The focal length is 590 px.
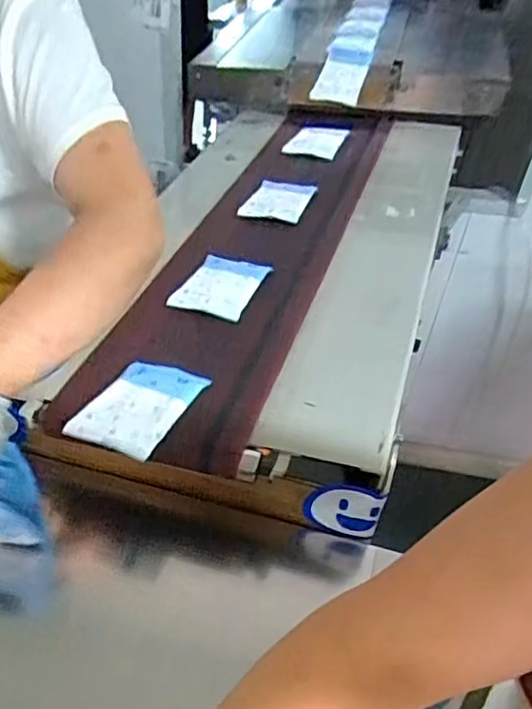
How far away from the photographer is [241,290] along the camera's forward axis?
30.00 inches

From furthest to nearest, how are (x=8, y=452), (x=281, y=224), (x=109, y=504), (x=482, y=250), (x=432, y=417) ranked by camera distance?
(x=432, y=417), (x=482, y=250), (x=281, y=224), (x=109, y=504), (x=8, y=452)

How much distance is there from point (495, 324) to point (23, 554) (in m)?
1.337

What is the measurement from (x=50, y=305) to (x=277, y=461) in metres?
0.241

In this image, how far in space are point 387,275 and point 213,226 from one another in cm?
62.3

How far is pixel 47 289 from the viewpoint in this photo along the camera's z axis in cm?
53.3

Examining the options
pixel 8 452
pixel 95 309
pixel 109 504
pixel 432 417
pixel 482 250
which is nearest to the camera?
pixel 8 452

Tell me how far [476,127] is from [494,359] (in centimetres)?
52.5

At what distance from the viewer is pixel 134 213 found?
590mm

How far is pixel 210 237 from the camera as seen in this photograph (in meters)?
0.930

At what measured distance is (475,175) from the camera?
1.426 metres

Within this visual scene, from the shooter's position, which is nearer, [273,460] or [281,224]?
[273,460]

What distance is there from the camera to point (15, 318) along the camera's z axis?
20.02 inches

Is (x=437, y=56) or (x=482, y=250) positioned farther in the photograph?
(x=437, y=56)

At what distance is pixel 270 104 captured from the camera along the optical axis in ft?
4.588

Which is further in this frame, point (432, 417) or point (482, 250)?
point (432, 417)

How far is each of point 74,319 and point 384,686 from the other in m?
0.403

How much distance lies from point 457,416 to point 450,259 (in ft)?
1.419

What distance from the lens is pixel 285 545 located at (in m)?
0.586

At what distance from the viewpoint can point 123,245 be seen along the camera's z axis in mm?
582

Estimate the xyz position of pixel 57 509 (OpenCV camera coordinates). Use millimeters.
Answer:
(-240, 176, 625)

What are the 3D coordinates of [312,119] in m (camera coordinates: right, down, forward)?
(0.062, -0.383, 1.295)

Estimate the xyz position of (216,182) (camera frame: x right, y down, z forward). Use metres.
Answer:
(-0.107, -0.272, 1.203)
